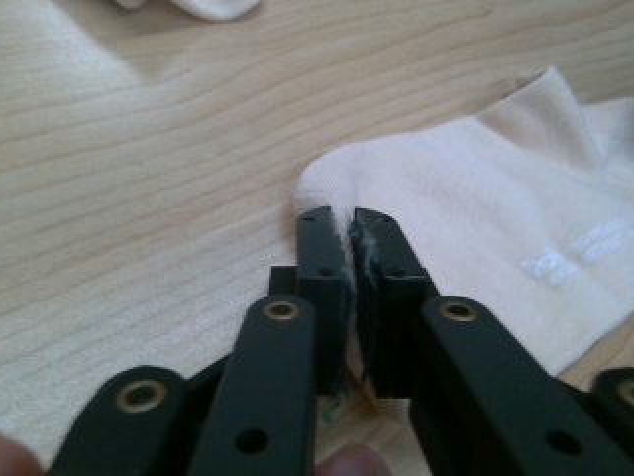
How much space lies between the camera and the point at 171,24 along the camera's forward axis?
0.146m

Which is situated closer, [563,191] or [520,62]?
[563,191]

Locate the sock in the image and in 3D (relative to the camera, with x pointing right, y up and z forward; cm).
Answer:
[516, 246], at (5.5, -0.2, 12.1)

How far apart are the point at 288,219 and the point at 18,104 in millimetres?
80

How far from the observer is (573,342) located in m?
0.107

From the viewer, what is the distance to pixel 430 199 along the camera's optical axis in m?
0.125

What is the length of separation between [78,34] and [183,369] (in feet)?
0.365

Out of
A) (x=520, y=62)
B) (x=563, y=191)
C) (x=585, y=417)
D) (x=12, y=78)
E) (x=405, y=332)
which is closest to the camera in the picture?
(x=585, y=417)

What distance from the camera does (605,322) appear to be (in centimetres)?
11.5

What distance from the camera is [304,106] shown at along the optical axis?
144mm

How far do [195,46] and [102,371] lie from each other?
108mm

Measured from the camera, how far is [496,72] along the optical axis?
7.36 inches

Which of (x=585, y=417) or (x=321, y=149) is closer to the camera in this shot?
(x=585, y=417)

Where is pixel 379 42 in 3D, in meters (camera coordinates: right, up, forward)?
(0.025, 0.079, 0.174)

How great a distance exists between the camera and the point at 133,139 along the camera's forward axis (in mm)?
118

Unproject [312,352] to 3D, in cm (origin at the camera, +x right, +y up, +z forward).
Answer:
(-0.1, -1.7, 6.3)

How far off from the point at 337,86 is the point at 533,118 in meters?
0.074

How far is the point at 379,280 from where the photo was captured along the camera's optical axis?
0.080m
